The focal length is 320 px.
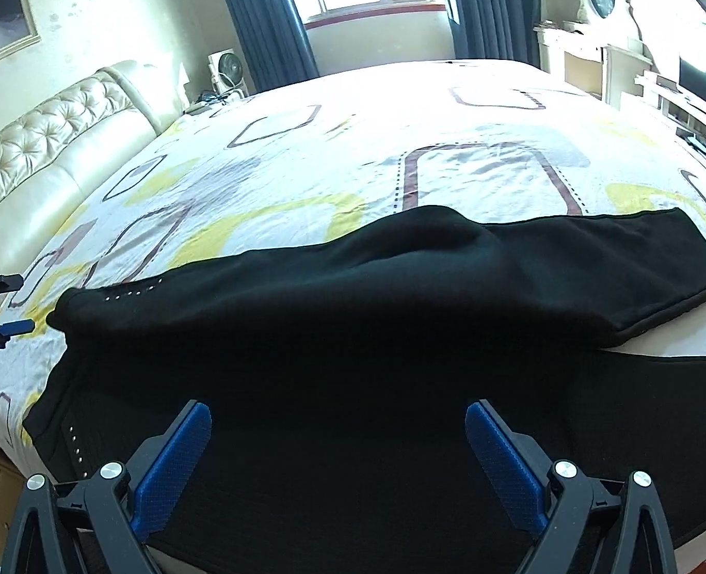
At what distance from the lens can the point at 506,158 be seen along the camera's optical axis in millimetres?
359

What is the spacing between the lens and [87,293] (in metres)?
0.28

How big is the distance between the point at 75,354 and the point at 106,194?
0.84 m

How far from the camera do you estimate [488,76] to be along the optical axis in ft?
2.61

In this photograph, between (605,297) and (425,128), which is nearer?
(605,297)

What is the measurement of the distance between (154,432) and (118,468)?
0.549ft

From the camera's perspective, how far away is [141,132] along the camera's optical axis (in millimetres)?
1107

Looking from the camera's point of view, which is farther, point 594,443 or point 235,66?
point 235,66

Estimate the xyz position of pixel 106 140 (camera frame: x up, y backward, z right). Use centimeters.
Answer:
(66.0, -92.4, -102.8)

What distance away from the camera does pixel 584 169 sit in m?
0.32

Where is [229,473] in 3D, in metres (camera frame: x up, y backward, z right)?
(-0.114, -0.158, -0.076)

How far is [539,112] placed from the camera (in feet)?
1.65

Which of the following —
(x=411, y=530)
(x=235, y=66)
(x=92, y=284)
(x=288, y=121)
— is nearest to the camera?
(x=411, y=530)

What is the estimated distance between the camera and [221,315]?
0.692ft

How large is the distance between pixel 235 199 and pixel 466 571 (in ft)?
1.60

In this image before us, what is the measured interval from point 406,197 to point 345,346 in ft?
0.65

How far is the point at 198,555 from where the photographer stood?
12.0cm

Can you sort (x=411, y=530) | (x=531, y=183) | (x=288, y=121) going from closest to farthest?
(x=411, y=530)
(x=531, y=183)
(x=288, y=121)

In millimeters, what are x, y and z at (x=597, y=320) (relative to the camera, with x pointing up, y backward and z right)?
(-18, -162, 162)

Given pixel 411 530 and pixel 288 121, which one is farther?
pixel 288 121

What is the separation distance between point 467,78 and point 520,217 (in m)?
0.81

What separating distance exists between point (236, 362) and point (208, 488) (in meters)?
0.09

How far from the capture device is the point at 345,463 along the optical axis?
154 mm
